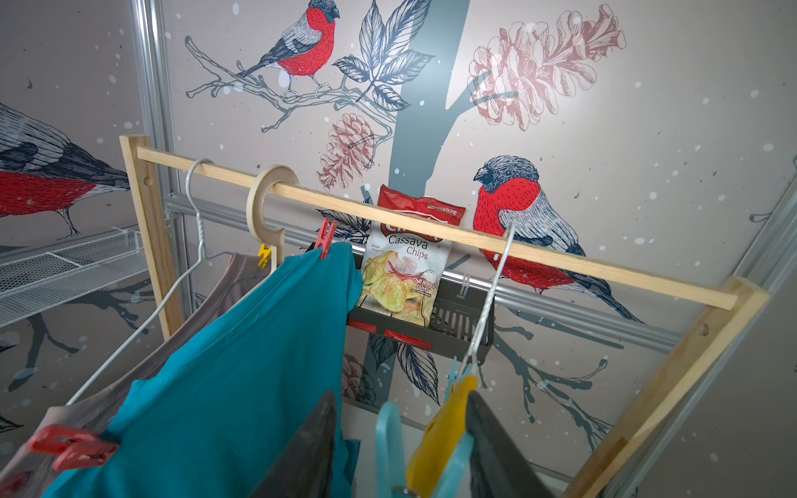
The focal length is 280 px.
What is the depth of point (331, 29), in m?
0.532
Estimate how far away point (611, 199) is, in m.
0.519
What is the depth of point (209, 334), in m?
0.262
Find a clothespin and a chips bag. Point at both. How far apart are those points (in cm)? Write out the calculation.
Clothespin: pixel (79, 447), depth ≈ 18.3 cm
Chips bag: pixel (405, 258), depth ≈ 53.2 cm
Offset in the image plane ≈ 24.3 cm
Depth offset = 53.2 − 18.3 = 34.9 cm
Total distance = √(offset in the image plane² + depth offset²) = √(24.3² + 34.9²) = 42.5 cm
